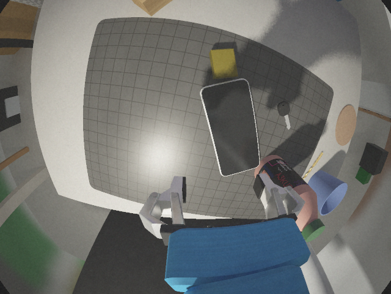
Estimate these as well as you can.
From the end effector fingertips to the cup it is twenty-six centimetres.
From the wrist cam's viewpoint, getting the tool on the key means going up.
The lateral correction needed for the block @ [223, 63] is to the right.
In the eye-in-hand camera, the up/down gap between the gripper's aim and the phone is two centimetres up.
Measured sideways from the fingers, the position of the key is thirteen centimetres right.
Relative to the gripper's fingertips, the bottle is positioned eleven centimetres right, three centimetres down and two centimetres forward.
